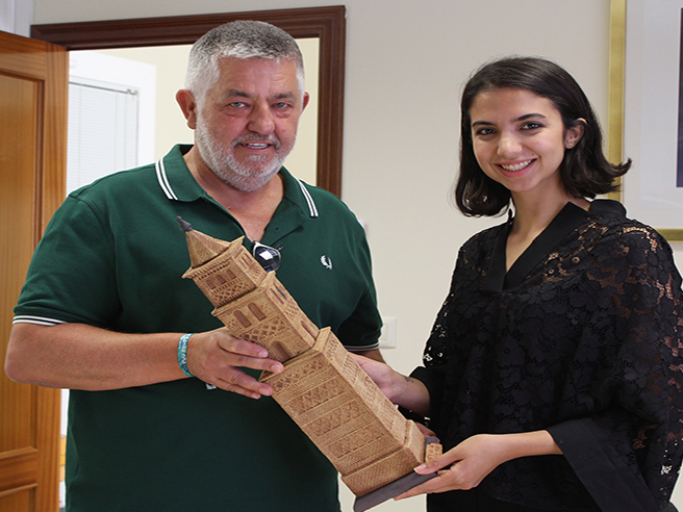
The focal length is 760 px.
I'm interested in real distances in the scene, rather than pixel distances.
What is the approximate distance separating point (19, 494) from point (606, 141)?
7.92 ft

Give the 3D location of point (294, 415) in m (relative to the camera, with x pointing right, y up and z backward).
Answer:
(-0.08, -0.26, -1.22)

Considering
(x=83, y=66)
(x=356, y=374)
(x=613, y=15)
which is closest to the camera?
(x=356, y=374)

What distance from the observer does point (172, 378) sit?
49.4 inches

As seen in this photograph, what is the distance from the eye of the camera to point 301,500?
4.68 feet

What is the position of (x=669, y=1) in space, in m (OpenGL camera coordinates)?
(1.04, 0.81, -2.49)

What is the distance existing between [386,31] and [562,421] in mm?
1759

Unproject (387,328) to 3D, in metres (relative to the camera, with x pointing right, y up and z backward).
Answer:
(0.16, -0.26, -2.70)

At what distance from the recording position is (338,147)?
8.92 ft

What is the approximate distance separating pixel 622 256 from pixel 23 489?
2347 millimetres

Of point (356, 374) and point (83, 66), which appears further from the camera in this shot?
point (83, 66)

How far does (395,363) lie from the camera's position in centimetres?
270

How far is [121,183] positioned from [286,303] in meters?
0.49

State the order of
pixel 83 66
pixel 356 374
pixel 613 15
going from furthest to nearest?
1. pixel 83 66
2. pixel 613 15
3. pixel 356 374

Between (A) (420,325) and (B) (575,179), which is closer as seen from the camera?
(B) (575,179)

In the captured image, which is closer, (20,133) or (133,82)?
(20,133)

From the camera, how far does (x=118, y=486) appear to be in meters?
1.36

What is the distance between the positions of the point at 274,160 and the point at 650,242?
27.1 inches

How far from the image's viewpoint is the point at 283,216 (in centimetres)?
150

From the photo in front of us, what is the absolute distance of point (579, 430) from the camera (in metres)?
1.28

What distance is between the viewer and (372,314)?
1670 millimetres

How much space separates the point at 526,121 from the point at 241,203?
56cm

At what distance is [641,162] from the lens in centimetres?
252
